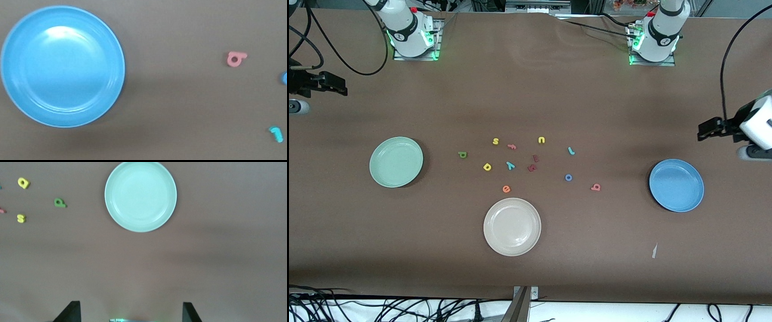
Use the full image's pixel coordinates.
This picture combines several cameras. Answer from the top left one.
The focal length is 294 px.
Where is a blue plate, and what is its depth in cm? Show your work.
Location: (63, 66)
Edge pixels: (18, 22), (107, 111)
Apparent span = √((107 - 18)² + (111 - 22)²) = 126 px
Actual span ≈ 19.9 cm
Depth = focal length · actual span / apparent span = 294 · 19.9 / 126 = 46.4 cm
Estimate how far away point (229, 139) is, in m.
0.531
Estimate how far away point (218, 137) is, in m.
0.529
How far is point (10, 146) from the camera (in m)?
0.515
